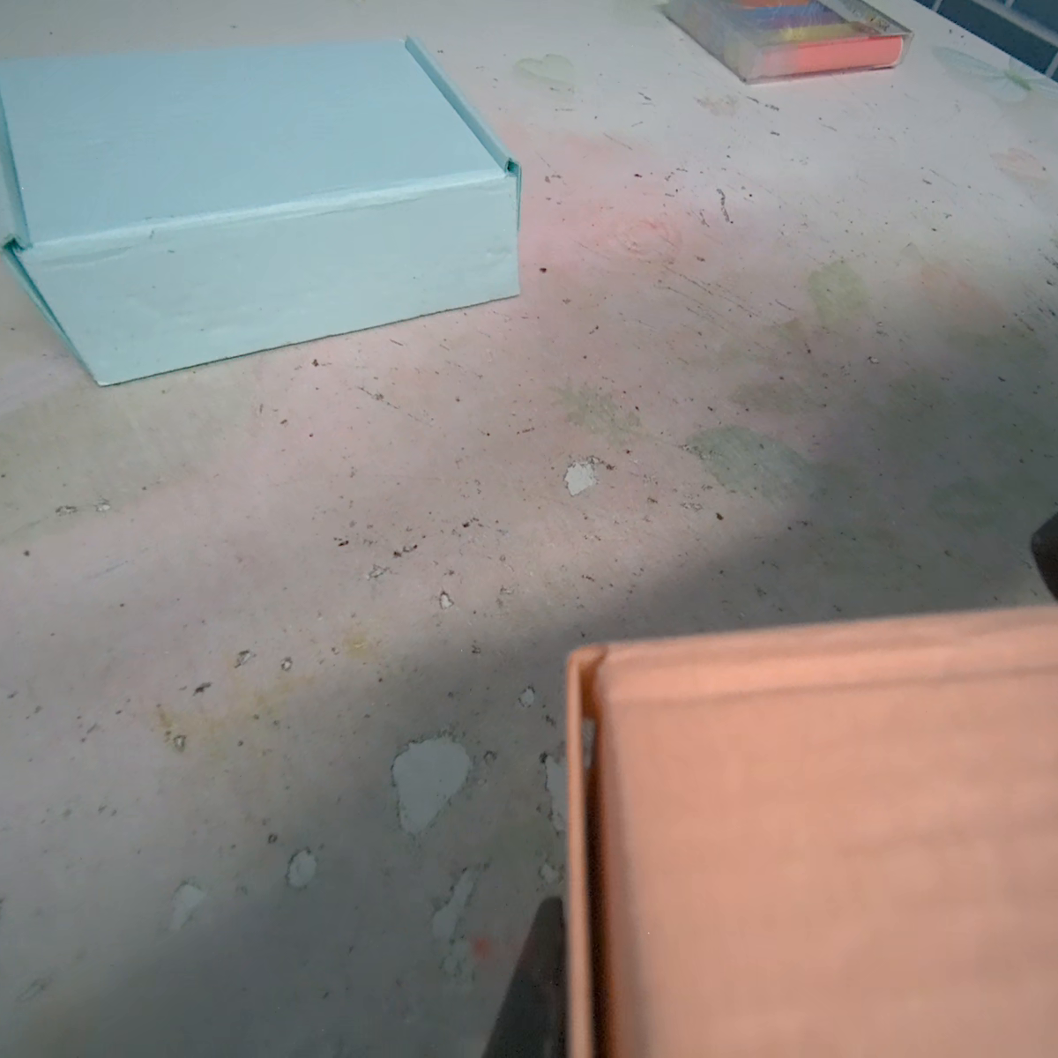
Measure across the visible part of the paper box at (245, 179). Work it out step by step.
Physical size ≈ 11.2 cm
Edge pixels: (239, 50), (253, 350)
Apparent size = √((253 − 239)² + (350 − 50)²) = 300 px
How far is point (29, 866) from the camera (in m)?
0.128
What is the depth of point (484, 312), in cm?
23.5
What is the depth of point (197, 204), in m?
0.177
